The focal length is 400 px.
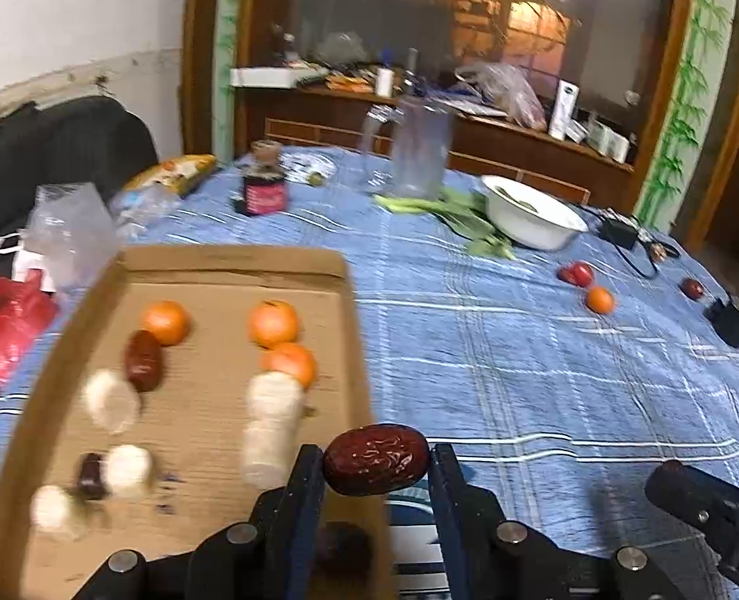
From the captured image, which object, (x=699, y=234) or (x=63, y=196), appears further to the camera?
(x=699, y=234)

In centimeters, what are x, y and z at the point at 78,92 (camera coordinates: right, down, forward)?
(-93.1, -71.2, 92.4)

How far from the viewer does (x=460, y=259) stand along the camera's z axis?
0.432 m

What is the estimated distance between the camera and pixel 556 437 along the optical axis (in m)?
0.244

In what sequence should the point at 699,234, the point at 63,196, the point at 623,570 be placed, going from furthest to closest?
the point at 699,234 > the point at 63,196 > the point at 623,570

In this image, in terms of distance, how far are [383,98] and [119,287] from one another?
3.026ft

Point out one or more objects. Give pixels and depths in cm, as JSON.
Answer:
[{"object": "dark red date", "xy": [376, 458], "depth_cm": 10.8}, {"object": "cardboard tray", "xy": [222, 263], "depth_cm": 32.9}]

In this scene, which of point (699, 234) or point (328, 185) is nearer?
point (328, 185)

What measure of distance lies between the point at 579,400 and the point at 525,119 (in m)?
0.889

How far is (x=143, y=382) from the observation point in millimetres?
222

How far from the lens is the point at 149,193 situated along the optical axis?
2.967 feet

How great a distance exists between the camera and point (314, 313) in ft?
1.075

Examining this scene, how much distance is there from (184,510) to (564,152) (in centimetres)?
109.1

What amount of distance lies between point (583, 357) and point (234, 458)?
29.8 centimetres

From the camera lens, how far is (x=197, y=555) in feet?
0.205

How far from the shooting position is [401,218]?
1.673 feet

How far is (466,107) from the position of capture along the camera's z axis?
0.974 meters

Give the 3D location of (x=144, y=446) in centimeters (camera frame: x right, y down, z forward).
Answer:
(-13.4, 8.2, 19.9)
